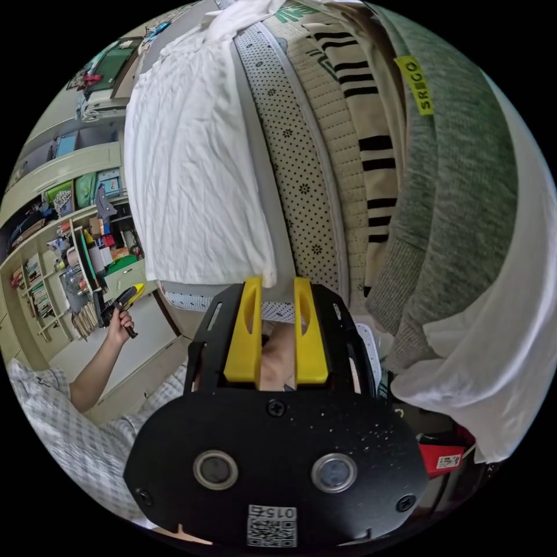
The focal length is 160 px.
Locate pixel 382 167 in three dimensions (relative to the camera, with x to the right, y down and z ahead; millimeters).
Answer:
(84, -95, 98)

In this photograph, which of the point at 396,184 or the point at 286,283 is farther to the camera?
the point at 286,283

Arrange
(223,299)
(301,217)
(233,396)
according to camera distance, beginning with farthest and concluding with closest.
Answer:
(301,217), (223,299), (233,396)

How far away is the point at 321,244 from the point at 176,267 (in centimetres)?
28.9

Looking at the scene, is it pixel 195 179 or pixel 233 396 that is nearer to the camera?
pixel 233 396

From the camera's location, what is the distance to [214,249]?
0.718 ft

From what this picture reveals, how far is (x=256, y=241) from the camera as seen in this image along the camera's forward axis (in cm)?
17.9

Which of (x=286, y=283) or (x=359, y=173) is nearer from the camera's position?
(x=359, y=173)

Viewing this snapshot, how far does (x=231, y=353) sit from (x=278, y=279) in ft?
0.44

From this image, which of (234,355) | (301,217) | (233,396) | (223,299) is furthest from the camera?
(301,217)

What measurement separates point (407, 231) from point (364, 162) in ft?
0.23

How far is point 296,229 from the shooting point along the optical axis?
15.5 centimetres

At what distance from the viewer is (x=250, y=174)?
5.55 inches

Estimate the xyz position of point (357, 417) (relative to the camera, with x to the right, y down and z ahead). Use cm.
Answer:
(2.6, 4.6, 4.0)

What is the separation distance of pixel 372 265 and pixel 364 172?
78 mm

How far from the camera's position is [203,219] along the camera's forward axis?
20.3 cm

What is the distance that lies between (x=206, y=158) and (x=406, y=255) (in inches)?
9.08

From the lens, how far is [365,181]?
10.4 centimetres

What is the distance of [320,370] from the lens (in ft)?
0.20

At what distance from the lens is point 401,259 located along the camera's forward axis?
8.1cm

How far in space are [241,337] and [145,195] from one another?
1.352ft

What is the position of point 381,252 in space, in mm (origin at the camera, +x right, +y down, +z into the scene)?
(87, -26, 122)

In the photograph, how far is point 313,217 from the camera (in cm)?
13.9
